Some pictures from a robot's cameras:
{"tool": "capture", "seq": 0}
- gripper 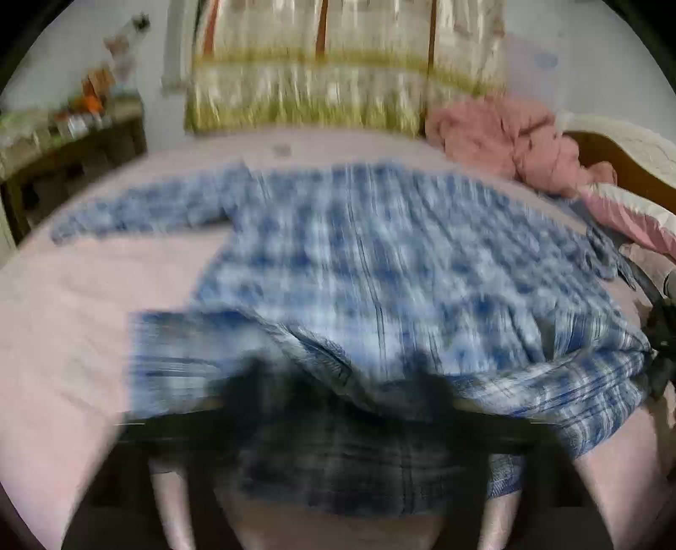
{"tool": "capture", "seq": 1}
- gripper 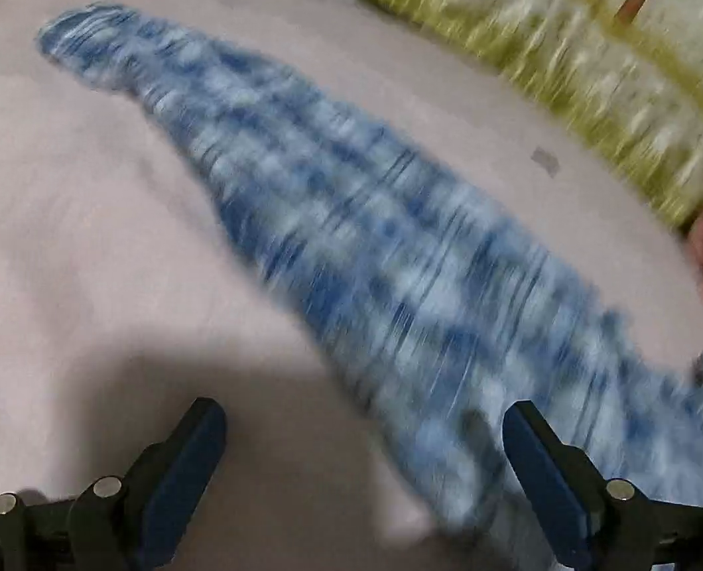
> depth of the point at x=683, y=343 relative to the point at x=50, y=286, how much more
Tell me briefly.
The point at x=683, y=343 is 27.4 centimeters farther back.
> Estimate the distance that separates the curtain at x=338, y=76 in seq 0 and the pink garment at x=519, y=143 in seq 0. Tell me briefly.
It's about 82.4 centimeters.
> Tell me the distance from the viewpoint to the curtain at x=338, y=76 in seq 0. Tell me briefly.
Looks like 89.5 centimeters.
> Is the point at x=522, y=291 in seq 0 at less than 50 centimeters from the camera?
Yes
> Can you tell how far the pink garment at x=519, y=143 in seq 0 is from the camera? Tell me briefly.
About 68.4 centimeters from the camera.
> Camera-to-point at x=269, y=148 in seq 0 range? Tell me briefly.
It's roughly 67.4 centimeters from the lens.
